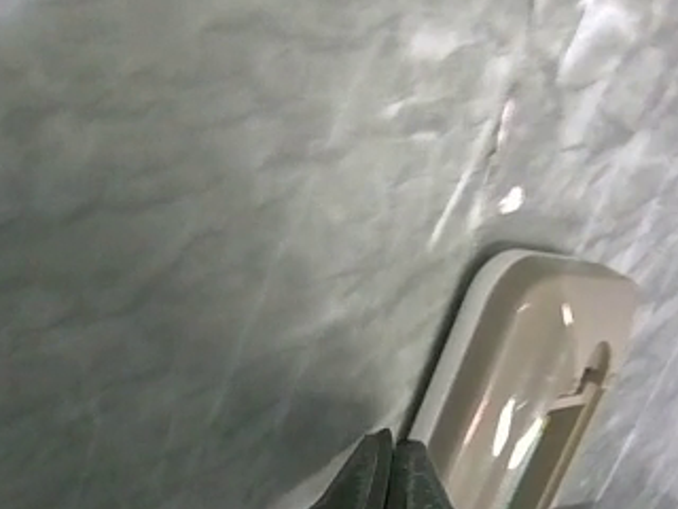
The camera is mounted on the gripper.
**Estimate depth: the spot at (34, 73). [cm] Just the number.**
8.9

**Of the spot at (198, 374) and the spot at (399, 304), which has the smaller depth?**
spot at (198, 374)

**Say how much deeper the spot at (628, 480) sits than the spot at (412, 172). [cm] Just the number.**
15.5

